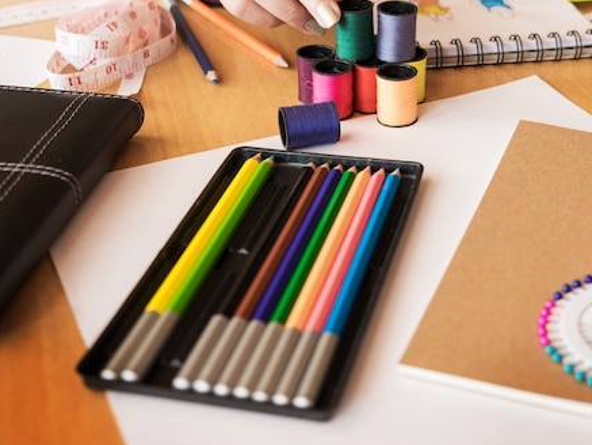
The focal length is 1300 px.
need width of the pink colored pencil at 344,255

Approximately 0.7 centimetres

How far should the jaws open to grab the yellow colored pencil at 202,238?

Approximately 0.6 centimetres

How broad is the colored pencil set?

Approximately 10.2 centimetres

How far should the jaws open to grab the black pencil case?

Approximately 11.0 centimetres

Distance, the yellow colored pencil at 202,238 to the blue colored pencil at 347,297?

Approximately 7.9 centimetres

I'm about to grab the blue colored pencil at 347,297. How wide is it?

Approximately 0.6 centimetres

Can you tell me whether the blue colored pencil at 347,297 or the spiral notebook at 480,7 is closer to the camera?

The blue colored pencil

